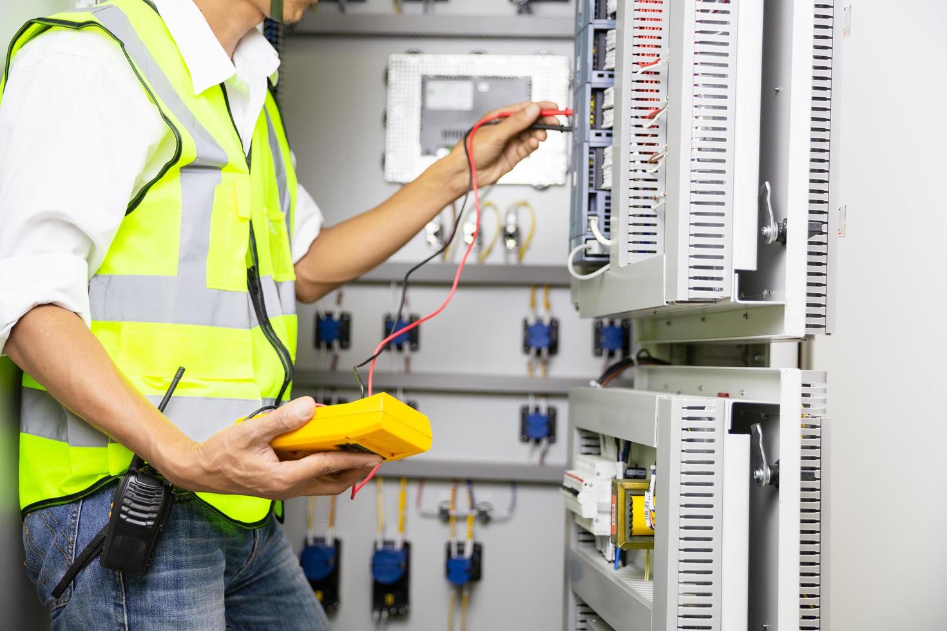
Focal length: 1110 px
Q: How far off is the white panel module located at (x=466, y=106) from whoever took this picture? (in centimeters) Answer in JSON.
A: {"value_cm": 166.9}
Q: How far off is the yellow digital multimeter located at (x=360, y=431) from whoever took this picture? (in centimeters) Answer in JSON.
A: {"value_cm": 86.7}
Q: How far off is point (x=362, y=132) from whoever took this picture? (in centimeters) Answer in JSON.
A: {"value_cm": 169.9}
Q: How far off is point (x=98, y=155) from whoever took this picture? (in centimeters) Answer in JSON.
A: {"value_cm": 93.8}
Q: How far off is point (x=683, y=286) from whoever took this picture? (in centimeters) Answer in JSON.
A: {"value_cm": 96.6}
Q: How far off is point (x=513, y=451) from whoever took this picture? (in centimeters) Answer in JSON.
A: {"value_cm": 166.8}
